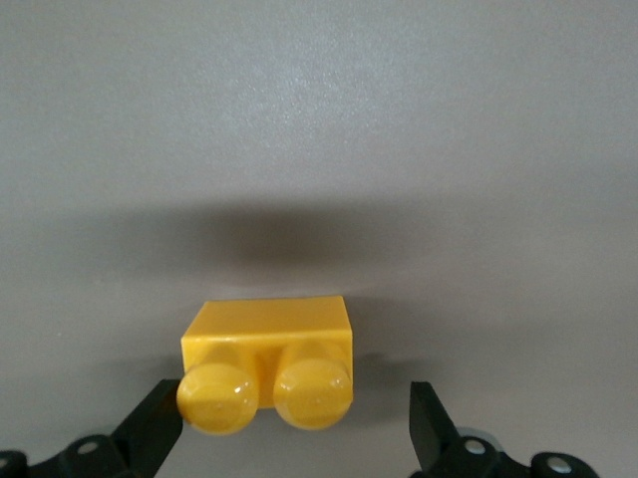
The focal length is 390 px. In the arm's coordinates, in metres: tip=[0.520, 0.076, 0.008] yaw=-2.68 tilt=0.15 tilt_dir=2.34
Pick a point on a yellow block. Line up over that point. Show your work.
Yellow block: at (264, 353)
Where the gripper would land: (298, 368)
Error right in the picture: about -0.012 m
Error up in the picture: about 0.026 m
Picture right, in the arm's axes = (cos(yaw), sin(yaw)) = (cos(-2.68), sin(-2.68)) = (-0.895, -0.445)
Picture up, in the arm's axes = (-sin(yaw), cos(yaw)) = (0.445, -0.895)
Move = error right * picture right + error up * picture up = -0.012 * (-0.895, -0.445) + 0.026 * (0.445, -0.895) = (0.022, -0.018) m
Goal = tip + move = (0.520, 0.076) + (0.022, -0.018) = (0.542, 0.058) m
Length of the move = sqrt(0.022^2 + (-0.018)^2) = 0.028 m
Lined up before moving (within 0.02 m)? 0.028 >= 0.02, so no
